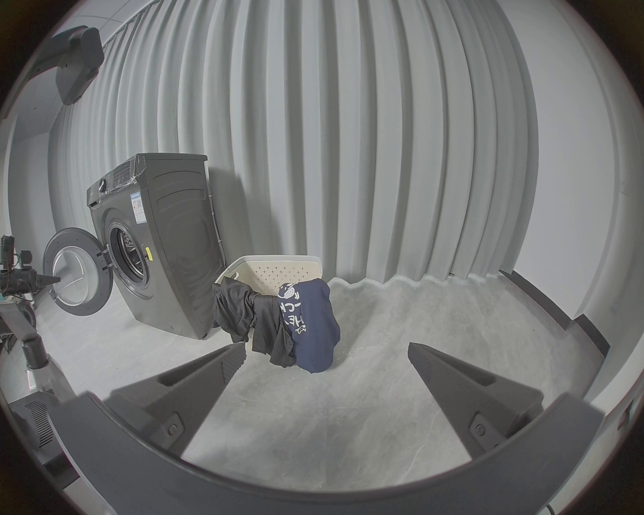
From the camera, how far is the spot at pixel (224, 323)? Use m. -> about 0.502 meters
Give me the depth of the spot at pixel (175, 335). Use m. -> about 0.707 meters
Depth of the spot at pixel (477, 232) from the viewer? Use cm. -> about 92.3 centimeters
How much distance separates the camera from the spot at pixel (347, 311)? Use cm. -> about 92.7 centimeters
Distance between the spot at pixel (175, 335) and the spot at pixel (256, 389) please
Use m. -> about 0.567 meters
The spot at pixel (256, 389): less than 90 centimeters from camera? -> yes
